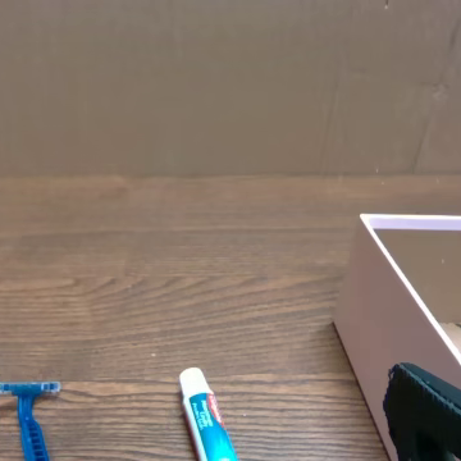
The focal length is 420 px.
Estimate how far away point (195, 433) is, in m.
0.242
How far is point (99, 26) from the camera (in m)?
0.499
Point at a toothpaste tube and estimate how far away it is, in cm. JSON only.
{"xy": [208, 416], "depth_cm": 24.5}
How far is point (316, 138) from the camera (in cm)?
58.8
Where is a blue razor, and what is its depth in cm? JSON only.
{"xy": [33, 416], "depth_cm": 26.8}
